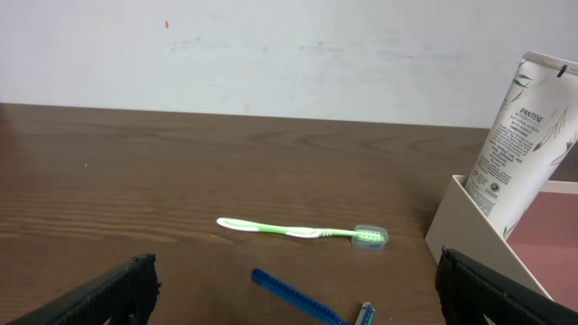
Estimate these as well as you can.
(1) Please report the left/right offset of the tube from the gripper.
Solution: Probably 176mm right.
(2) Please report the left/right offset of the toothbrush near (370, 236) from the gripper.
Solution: Probably 86mm right.
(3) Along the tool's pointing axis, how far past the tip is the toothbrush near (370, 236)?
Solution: 178mm ahead.
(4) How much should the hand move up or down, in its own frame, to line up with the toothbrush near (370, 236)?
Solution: Move 137mm down.
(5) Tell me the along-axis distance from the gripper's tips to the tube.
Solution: Roughly 129mm.
